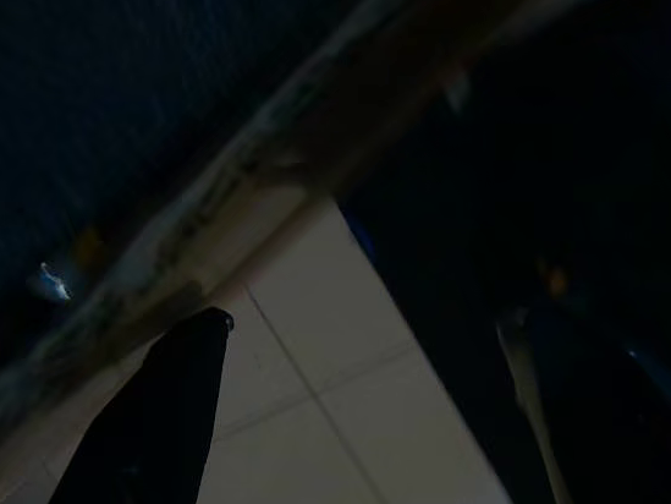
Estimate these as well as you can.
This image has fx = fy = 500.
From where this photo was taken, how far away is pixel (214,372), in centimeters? 9.4cm
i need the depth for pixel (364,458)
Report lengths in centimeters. 71.3cm
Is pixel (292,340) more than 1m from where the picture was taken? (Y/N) N
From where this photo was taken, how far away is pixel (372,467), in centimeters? 71.4cm
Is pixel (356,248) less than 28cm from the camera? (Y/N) N
